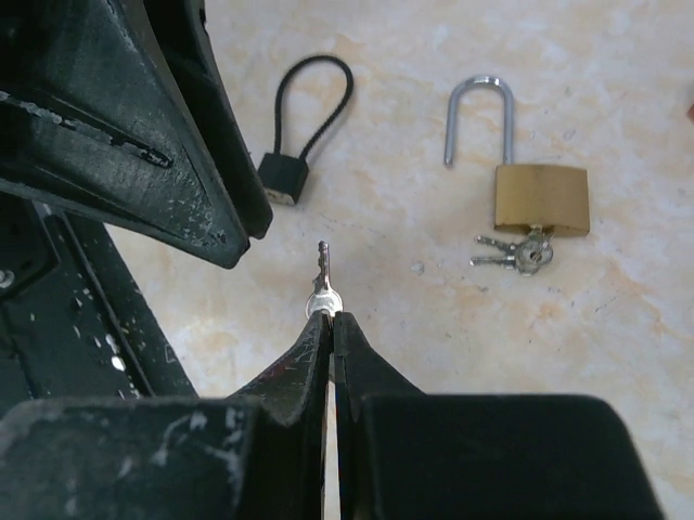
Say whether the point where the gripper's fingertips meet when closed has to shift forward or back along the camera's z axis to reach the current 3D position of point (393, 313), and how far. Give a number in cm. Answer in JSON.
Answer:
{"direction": "forward", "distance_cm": 12.4}

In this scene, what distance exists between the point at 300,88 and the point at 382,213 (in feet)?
0.44

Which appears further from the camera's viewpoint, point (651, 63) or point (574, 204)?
point (651, 63)

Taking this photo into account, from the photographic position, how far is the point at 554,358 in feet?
0.82

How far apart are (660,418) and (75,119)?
300 mm

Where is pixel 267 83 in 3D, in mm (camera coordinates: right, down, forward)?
(-66, -150, 353)

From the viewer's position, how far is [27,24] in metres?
0.11

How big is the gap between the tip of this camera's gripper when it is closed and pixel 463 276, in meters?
0.15

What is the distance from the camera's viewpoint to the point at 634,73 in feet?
1.00

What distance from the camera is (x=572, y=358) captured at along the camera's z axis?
0.25m

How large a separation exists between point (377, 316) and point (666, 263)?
0.18 metres

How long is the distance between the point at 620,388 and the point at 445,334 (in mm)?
102

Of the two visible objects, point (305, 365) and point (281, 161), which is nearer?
point (305, 365)

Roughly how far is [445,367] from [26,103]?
0.756 ft

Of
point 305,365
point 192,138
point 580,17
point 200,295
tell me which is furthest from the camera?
point 580,17

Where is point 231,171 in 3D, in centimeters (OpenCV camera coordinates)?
(-4.3, -3.4, 15.8)

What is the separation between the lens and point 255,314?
0.29 meters

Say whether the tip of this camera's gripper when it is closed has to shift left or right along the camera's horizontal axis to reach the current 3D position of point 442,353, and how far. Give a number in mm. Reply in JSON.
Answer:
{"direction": "right", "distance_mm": 62}

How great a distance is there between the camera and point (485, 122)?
1.017 feet

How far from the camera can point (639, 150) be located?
28.6 cm

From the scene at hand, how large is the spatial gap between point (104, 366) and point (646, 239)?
36.5cm

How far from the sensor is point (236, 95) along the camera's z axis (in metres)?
0.35

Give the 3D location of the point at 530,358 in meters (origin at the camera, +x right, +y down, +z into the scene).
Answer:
(0.109, 0.056, 0.252)

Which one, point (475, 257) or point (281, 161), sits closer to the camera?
point (475, 257)

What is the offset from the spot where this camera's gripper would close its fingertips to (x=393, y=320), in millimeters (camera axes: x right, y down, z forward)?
(33, 16, 122)

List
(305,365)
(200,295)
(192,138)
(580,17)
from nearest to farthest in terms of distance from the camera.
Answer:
(305,365) → (192,138) → (200,295) → (580,17)

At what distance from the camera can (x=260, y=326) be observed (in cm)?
28.3
